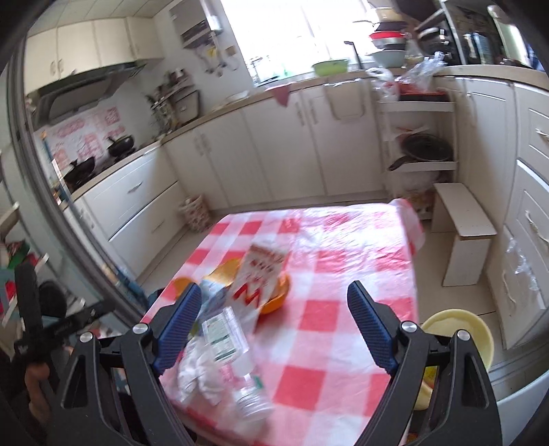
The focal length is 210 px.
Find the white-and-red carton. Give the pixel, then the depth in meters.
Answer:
(262, 274), 0.334 meters

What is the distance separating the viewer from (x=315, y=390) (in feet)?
0.641

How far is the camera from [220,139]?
1.269 m

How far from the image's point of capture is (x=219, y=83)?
148.5cm

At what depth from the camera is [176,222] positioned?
154.9 centimetres

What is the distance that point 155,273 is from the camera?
4.299 feet

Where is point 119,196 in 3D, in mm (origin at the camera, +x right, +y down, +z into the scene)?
(-1005, -217, 1088)

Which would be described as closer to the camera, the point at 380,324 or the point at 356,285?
the point at 380,324

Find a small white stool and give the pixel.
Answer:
(461,231)

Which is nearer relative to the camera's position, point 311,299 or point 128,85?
point 311,299

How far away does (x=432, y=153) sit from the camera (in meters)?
0.736

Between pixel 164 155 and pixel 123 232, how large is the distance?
0.694 meters

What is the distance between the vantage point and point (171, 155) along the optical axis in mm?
1456

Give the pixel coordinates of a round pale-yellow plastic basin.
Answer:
[452,320]

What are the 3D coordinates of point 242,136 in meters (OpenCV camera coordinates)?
(-0.199, -0.581, 1.218)

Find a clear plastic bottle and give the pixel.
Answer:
(233, 357)

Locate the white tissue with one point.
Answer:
(197, 375)

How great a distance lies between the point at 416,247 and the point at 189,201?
1525 mm

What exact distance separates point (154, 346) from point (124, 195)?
1.441 meters

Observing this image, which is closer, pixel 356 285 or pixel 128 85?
pixel 356 285

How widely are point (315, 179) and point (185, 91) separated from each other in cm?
150.5

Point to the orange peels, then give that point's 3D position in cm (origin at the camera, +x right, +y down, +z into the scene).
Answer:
[276,298], at (0.3, 10.1, 30.0)

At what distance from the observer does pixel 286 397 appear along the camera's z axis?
0.197 m
